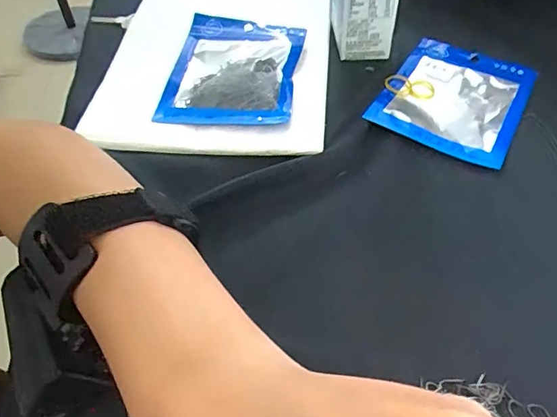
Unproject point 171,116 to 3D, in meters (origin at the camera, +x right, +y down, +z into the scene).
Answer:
(-0.075, -0.064, 0.336)

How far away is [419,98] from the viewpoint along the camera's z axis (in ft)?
1.19

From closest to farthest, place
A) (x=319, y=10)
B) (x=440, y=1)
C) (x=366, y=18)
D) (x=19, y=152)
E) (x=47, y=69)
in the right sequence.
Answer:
(x=19, y=152)
(x=366, y=18)
(x=440, y=1)
(x=319, y=10)
(x=47, y=69)

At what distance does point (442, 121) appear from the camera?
347 millimetres

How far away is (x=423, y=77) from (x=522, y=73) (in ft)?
0.27

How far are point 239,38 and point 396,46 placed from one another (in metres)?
0.14

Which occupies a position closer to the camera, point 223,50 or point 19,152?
point 19,152

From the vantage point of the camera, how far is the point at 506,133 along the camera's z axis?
0.33m

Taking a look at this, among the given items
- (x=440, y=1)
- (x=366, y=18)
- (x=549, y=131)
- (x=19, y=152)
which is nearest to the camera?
(x=19, y=152)

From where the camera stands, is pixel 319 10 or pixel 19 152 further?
pixel 319 10

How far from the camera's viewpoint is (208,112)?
340mm

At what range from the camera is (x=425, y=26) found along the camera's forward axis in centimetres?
43.7

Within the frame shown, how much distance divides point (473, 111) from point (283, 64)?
148mm

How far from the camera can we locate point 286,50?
38.2cm

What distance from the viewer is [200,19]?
1.352 feet

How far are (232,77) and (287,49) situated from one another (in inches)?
2.19

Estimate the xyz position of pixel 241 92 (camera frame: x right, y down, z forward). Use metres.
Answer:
(-0.027, -0.085, 0.350)

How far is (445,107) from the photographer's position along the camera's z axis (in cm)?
34.9

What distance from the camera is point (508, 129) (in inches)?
13.06

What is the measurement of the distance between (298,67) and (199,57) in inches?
3.30

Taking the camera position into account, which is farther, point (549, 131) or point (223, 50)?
point (223, 50)

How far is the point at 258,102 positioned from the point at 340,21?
10.4 centimetres

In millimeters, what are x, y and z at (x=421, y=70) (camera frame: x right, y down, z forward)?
(114, -110, 376)
